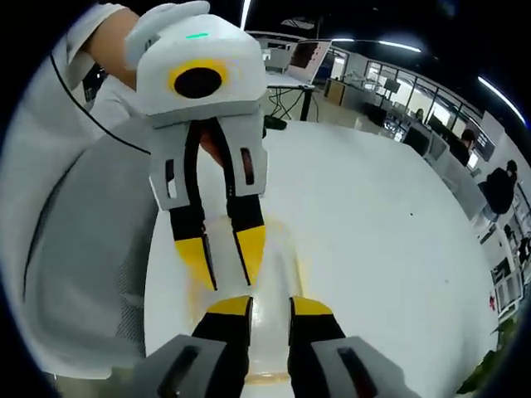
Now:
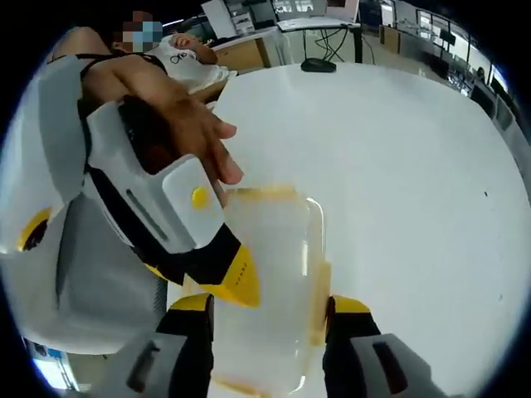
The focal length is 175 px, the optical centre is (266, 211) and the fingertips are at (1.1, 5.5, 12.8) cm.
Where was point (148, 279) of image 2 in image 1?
[108, 305]
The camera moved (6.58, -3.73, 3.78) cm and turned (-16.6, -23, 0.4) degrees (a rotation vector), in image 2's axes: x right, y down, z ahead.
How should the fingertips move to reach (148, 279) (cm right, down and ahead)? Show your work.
Same point in image 1: (108, 305)
Lens distortion: too large to triangulate
Depth ≈ 21.7 cm
Right of the camera ≈ -18.7 cm
Down from the camera ≈ 10.9 cm
Offset = (right, down, depth) - fingertips = (-18.7, 10.9, 21.7) - (1.1, 5.5, 12.8) = (-19.8, 5.4, 8.9) cm
Would the fingertips close on that exact spot? no
